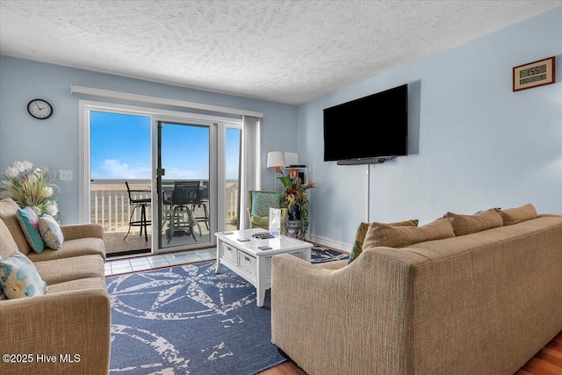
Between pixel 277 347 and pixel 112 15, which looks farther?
pixel 112 15

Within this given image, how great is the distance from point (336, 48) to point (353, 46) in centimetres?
17

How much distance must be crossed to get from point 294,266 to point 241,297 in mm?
1278

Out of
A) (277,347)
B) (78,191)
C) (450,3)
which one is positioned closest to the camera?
(277,347)

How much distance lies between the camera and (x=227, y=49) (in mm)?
3045

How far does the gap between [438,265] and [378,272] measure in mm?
218

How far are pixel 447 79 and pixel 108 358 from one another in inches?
144

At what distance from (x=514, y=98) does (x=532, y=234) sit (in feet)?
5.51

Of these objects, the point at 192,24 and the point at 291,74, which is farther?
the point at 291,74

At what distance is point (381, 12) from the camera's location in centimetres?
238

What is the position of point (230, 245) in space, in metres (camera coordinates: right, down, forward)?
(-0.53, 0.60, 3.02)

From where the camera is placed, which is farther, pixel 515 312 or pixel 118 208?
pixel 118 208

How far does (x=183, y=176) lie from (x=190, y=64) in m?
1.73

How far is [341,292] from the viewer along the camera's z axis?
1279 mm

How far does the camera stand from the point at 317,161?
4918 mm

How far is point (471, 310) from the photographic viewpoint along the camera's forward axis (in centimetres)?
120

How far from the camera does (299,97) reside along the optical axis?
491 cm

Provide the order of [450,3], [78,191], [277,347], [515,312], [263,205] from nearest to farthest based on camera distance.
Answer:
[515,312] → [277,347] → [450,3] → [78,191] → [263,205]

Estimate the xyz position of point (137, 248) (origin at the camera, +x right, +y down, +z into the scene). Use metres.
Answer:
(-2.30, 0.97, 4.65)

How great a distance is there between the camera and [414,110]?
3430mm

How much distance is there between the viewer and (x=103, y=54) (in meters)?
3.18

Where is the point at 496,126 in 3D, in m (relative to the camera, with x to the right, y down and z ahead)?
(2.02, -0.58, 2.72)

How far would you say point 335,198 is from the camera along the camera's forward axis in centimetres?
455
